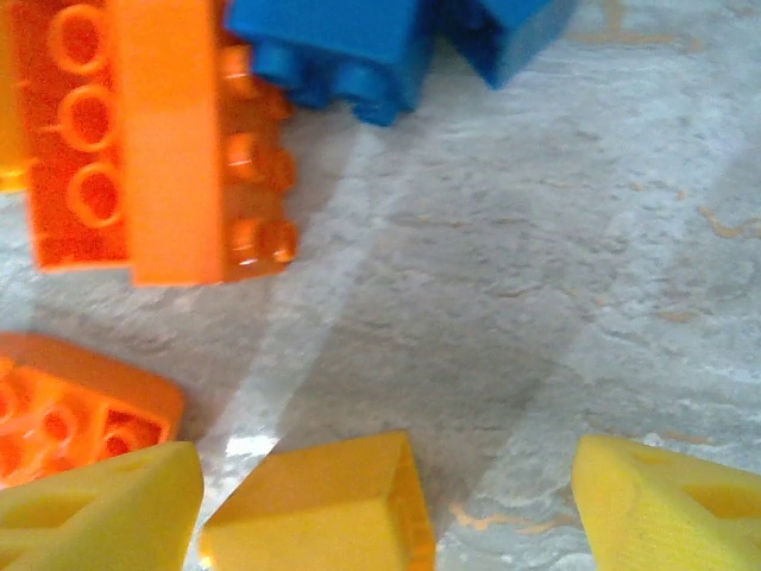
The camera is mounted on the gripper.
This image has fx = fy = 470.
the yellow brick at (315,512) side relative to gripper (left/right) ... left
EE-frame vertical error the yellow brick at (315,512) (mm; use signs: + is down) ... 1
